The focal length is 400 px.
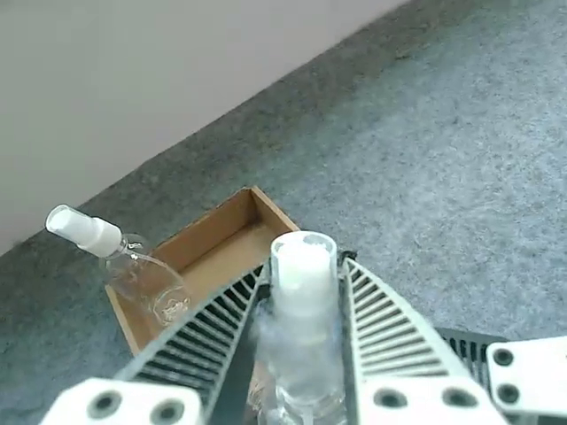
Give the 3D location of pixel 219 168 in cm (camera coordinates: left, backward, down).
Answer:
(7.2, -45.1, -4.9)

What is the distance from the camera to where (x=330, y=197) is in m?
0.392

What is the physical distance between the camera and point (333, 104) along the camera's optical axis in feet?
1.572

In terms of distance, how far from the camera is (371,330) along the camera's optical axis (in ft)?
0.322

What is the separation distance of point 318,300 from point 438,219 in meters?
0.268

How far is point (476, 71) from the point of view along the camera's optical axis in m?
0.464

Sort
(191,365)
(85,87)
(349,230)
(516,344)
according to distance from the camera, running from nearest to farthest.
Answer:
(191,365), (516,344), (349,230), (85,87)

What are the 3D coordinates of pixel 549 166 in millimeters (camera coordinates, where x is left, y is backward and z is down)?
(-242, -364, -42)

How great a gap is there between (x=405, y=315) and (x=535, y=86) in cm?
43.8

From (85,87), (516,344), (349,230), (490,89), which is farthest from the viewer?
(490,89)

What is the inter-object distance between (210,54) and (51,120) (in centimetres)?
18.1

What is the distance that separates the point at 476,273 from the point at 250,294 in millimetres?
258

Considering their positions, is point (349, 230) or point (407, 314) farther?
point (349, 230)

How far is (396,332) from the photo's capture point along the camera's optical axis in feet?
0.315

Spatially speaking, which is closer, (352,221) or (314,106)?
(352,221)

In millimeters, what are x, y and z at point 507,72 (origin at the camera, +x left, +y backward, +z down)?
(-252, -452, -157)

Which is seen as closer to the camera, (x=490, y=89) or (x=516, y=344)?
(x=516, y=344)

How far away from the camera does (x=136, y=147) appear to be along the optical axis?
1.527 ft

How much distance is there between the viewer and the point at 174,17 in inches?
16.15

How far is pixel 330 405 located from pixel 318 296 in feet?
0.130

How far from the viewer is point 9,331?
1.231 ft

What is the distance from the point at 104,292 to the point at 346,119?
312mm

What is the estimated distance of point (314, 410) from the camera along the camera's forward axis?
0.423 ft
